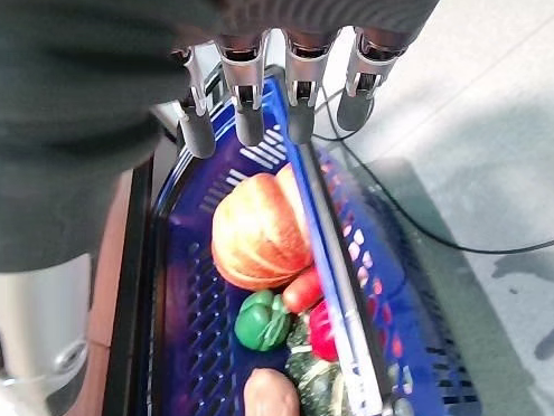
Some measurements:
the camera and the spot at (430, 208) less than 0.3 m apart? Write 1 for yes and 0 for no.
0
i need the depth for the spot at (249, 284)
Roughly is fine.
Approximately 0.47 m
i need the depth for the spot at (274, 168)
Roughly is fine.
Approximately 0.53 m
Which object lies further away from the lens, the spot at (112, 157) or the spot at (423, 232)?
The spot at (423, 232)
So is the spot at (241, 368) further from the camera than 0.18 m, would you say? Write 1 for yes and 0 for no.
1
The spot at (237, 394) is how far from the camera? Roughly is fine.
Approximately 0.43 m
Say how far the spot at (112, 157) is from the spot at (430, 208). Roughly is fine.
Approximately 0.58 m
